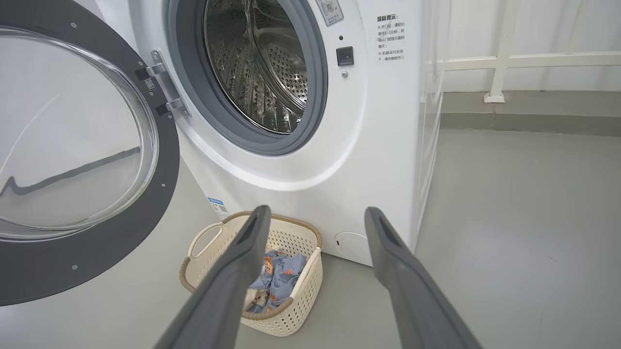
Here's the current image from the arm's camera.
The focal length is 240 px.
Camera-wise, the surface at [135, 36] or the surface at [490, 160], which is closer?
The surface at [135, 36].
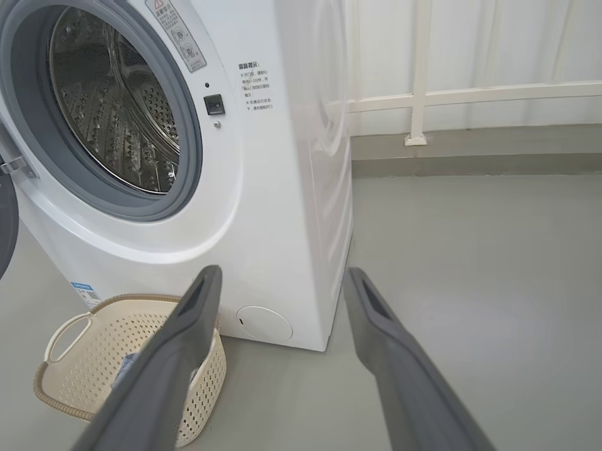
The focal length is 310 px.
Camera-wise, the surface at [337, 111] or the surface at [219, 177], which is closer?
The surface at [219, 177].
